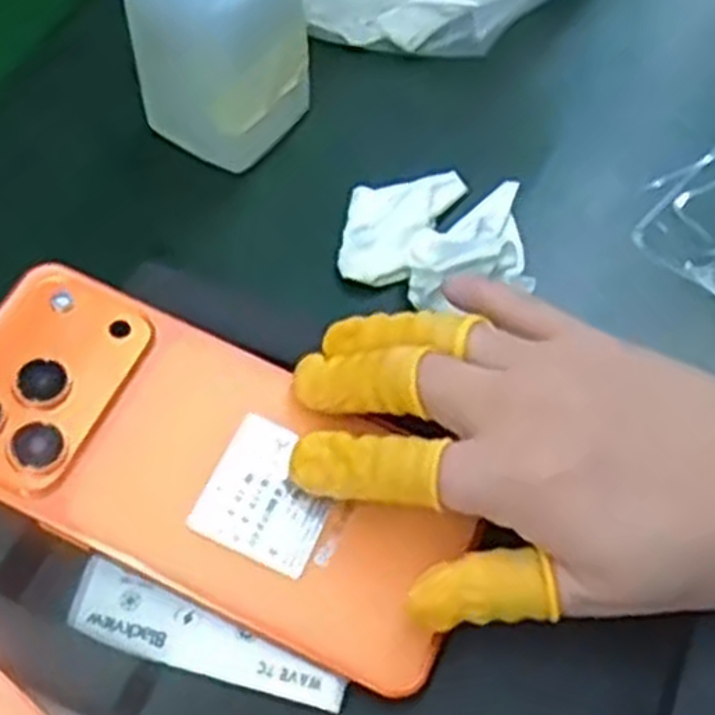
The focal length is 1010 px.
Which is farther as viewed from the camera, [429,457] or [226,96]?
[226,96]

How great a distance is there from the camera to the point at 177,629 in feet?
0.963

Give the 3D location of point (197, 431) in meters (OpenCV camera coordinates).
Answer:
(-0.048, 0.022, 0.306)

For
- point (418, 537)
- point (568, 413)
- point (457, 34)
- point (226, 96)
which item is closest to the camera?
point (568, 413)

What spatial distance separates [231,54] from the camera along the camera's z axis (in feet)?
1.193

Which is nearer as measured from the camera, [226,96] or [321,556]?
[321,556]

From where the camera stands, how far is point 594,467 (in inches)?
10.17

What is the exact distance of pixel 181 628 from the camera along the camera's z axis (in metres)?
0.293

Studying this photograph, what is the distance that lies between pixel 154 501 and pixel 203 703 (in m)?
0.058

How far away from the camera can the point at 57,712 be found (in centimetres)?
27.7

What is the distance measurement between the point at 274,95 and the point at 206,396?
0.140m

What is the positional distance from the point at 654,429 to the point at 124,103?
0.845ft

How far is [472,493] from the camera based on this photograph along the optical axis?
271 mm

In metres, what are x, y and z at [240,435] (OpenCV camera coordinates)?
(-0.035, 0.023, 0.306)

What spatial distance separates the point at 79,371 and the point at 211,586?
7.7 centimetres

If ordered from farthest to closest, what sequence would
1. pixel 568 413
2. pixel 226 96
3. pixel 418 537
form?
pixel 226 96 > pixel 418 537 > pixel 568 413

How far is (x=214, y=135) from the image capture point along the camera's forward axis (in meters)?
0.392

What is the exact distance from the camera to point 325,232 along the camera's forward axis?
391 mm

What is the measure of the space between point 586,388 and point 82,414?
0.145 m

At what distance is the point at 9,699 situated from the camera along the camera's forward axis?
0.261 meters

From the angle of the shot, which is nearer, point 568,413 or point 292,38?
point 568,413

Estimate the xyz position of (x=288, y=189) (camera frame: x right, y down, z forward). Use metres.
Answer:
(-0.028, -0.067, 0.404)

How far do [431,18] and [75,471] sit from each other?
0.254 m
